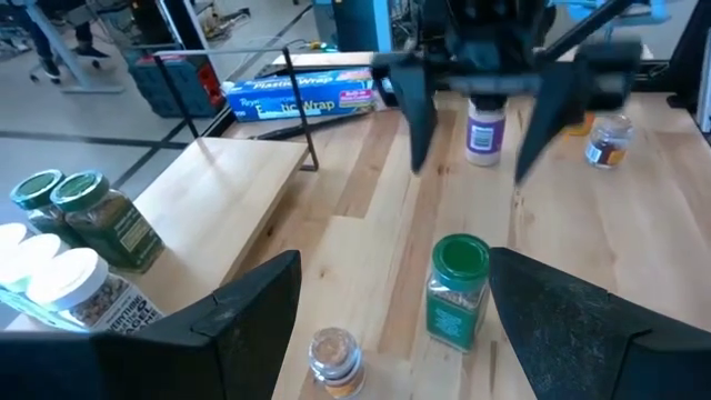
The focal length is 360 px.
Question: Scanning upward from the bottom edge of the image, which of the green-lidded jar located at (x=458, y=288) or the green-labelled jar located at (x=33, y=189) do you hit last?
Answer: The green-labelled jar.

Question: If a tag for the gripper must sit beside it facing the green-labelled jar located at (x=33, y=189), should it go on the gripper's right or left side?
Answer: Left.

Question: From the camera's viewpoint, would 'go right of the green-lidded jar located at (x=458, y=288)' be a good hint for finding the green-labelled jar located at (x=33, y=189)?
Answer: No.

